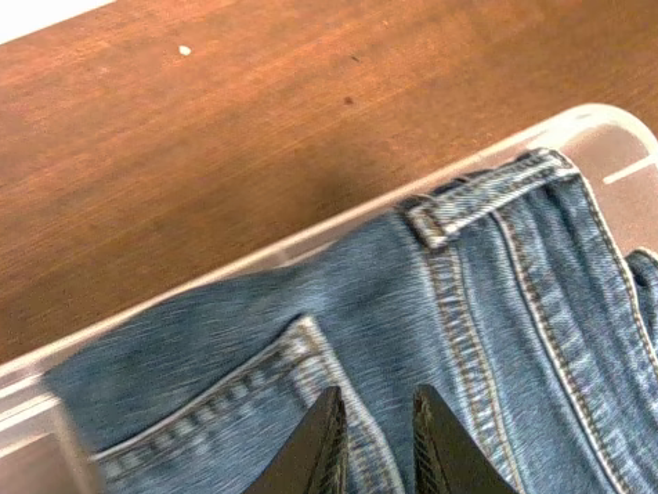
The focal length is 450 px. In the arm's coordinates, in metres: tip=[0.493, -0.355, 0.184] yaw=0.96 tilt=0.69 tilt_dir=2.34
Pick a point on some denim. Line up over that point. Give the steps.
Denim: at (480, 298)
Going straight down, the gripper lands at: (354, 387)
Offset right in the picture ≈ 0.043 m
Offset up in the picture ≈ 0.030 m
Picture right, in the arm's axes = (cos(yaw), sin(yaw)) = (cos(0.96), sin(0.96)) = (0.574, 0.819)
Picture up, in the arm's axes = (-sin(yaw), cos(yaw)) = (-0.819, 0.574)
Move = offset right × picture right + offset up × picture up = 0.043 × (0.574, 0.819) + 0.030 × (-0.819, 0.574) = (0.000, 0.052) m
New position = tip + move = (0.493, -0.355) + (0.000, 0.052) = (0.493, -0.303) m
Length of the move = √(0.000² + 0.052²) = 0.052 m
Already lined up (within 0.02 m)? 0.052 ≥ 0.02, so no
